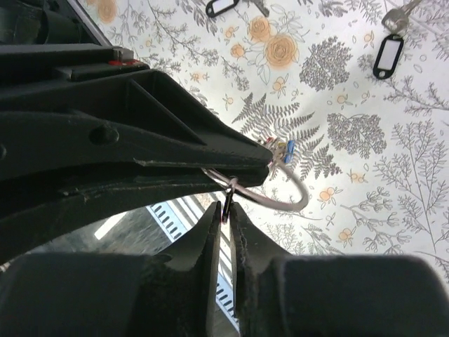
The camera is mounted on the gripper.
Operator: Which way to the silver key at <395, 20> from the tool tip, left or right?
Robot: right
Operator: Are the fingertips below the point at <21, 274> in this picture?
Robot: no
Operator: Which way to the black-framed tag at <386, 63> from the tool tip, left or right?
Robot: right
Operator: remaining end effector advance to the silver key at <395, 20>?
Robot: 23.9 cm
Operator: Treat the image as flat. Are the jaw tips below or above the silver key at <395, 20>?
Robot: below
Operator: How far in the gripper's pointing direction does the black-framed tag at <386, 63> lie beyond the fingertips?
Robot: 21.0 cm
